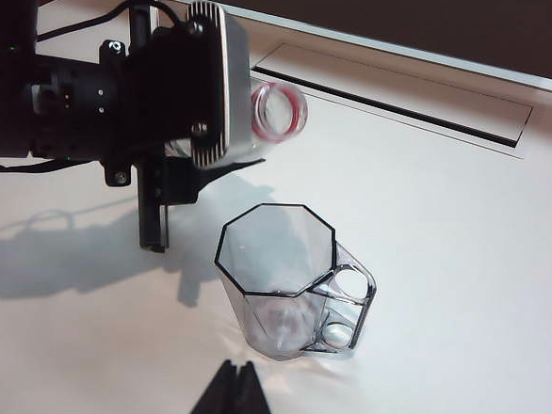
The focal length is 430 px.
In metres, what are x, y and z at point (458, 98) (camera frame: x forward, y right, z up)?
(0.568, 0.241, 0.144)

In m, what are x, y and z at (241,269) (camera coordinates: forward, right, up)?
(0.321, -0.026, -0.047)

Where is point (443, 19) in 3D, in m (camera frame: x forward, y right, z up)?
(0.577, 0.223, 0.251)

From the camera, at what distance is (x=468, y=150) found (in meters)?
0.494

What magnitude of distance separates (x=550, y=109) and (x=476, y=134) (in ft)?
0.381

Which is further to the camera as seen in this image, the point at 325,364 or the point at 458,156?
the point at 458,156

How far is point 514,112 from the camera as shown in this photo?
54.1 cm

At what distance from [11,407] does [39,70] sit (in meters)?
0.245

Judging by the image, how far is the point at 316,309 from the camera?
0.290 meters

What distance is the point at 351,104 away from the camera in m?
0.569

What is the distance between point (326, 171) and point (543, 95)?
325 millimetres

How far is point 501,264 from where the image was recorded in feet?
1.251

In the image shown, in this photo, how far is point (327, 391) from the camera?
31.0 cm

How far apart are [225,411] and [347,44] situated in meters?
0.681

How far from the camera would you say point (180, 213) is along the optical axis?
44.3cm

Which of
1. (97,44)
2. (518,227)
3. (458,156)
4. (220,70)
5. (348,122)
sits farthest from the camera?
(97,44)

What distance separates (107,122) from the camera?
9.50 inches

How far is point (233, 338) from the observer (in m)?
0.342

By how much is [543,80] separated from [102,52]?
0.555m

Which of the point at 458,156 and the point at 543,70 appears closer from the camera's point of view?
the point at 458,156

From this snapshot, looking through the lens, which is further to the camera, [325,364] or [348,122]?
[348,122]

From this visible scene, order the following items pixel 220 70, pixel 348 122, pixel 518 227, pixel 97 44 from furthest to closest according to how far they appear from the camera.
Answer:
pixel 97 44 → pixel 348 122 → pixel 518 227 → pixel 220 70

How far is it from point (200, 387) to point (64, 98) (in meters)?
0.217
